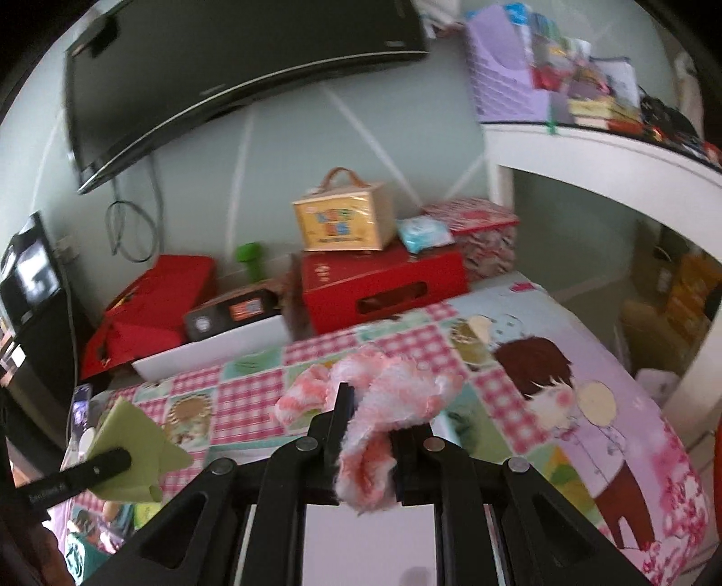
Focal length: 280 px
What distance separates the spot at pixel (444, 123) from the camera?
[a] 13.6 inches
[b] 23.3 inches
b
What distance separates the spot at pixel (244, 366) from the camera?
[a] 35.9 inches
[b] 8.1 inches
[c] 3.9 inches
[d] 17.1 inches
d
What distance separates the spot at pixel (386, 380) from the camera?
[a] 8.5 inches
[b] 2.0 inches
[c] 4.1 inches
c
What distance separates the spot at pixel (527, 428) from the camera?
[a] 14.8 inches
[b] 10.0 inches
b
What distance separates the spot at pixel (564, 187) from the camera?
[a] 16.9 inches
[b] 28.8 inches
b
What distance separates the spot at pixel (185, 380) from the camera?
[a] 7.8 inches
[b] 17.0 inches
b
